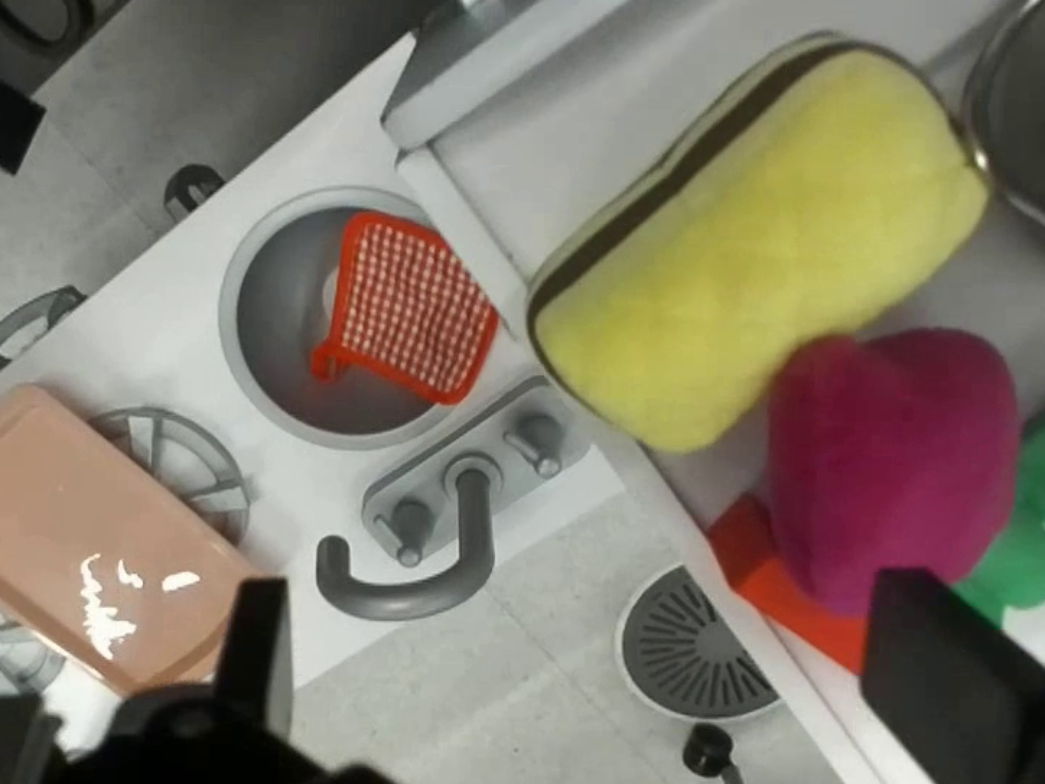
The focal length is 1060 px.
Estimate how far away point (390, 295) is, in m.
0.660
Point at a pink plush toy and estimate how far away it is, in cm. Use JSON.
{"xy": [892, 459], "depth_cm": 20.0}
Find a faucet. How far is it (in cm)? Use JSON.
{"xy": [409, 597], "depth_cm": 55.4}
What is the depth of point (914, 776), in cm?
30.4
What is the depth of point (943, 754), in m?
0.131
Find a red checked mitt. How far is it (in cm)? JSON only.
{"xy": [416, 308], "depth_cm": 65.7}
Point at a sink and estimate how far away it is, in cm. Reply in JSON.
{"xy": [279, 322], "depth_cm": 68.3}
